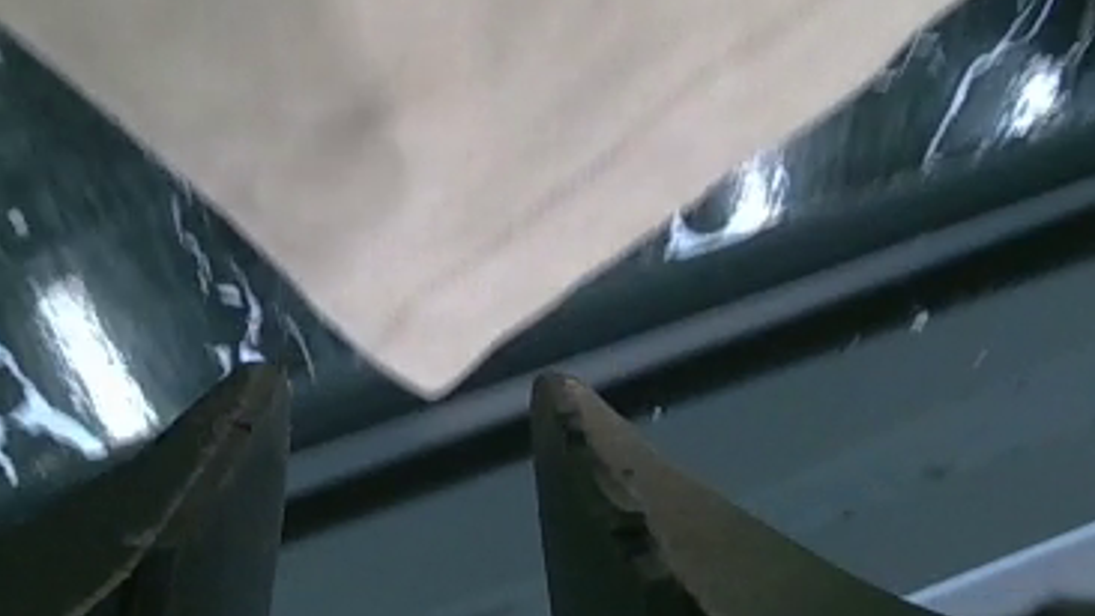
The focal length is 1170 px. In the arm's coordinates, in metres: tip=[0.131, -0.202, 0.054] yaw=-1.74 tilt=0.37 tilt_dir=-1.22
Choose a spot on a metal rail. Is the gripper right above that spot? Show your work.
Metal rail: pixel (899, 414)
Where the gripper would land: (321, 193)
Offset right in the picture: about 0.134 m
Offset up in the picture: about -0.092 m
Picture right, in the arm's axes = (cos(yaw), sin(yaw)) = (cos(-1.74), sin(-1.74)) = (-0.168, -0.986)
Picture up, in the arm's axes = (-sin(yaw), cos(yaw)) = (0.986, -0.168)
Move = offset right * picture right + offset up * picture up = 0.134 * (-0.168, -0.986) + (-0.092) * (0.986, -0.168) = (-0.113, -0.117) m
Target = tip + move = (0.131, -0.202) + (-0.113, -0.117) = (0.018, -0.319) m
Length of the move = sqrt((-0.113)^2 + (-0.117)^2) = 0.163 m
Lined up (within 0.02 m)? 0.163 >= 0.02, so no
